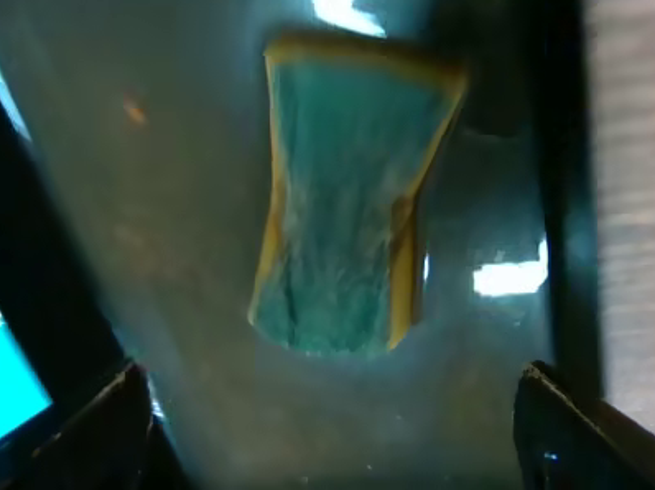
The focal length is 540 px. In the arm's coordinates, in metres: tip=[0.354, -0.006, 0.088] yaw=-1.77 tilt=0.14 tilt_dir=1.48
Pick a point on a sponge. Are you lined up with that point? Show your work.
Sponge: pixel (343, 194)
Going straight down, the gripper lands at: (363, 213)
Error right in the image ≈ -0.006 m
Error up in the image ≈ 0.006 m
Image right, in the arm's axes = (cos(yaw), sin(yaw)) = (cos(-1.77), sin(-1.77)) = (-0.198, -0.980)
Image up, in the arm's axes = (-sin(yaw), cos(yaw)) = (0.980, -0.198)
Move = error right × image right + error up × image up = -0.006 × (-0.198, -0.980) + 0.006 × (0.980, -0.198) = (0.007, 0.005) m
Goal = tip + move = (0.354, -0.006) + (0.007, 0.005) = (0.361, -0.001) m
Distance to move = √(0.007² + 0.005²) = 0.009 m
Lined up (within 0.02 m)? 0.009 < 0.02, so yes
